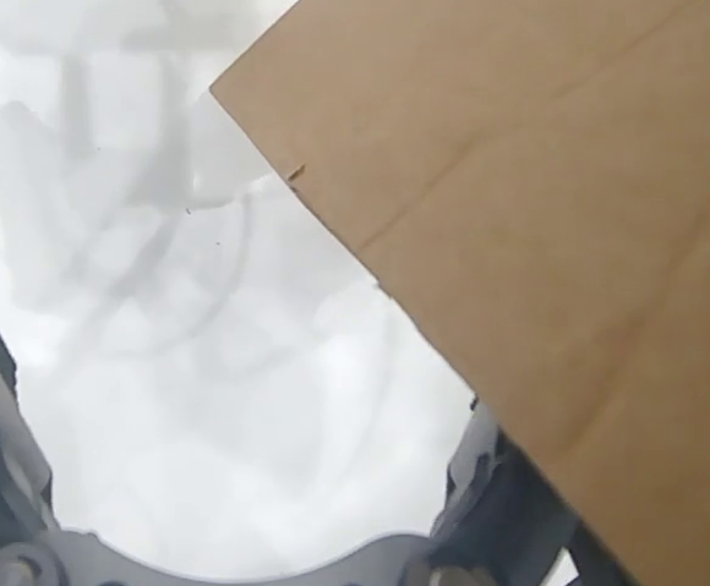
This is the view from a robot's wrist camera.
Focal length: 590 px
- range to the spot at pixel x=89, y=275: 0.16 metres.
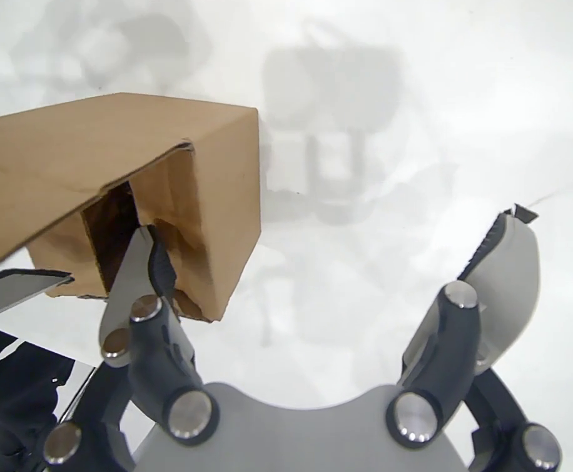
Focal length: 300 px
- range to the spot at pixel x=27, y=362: 0.68 metres.
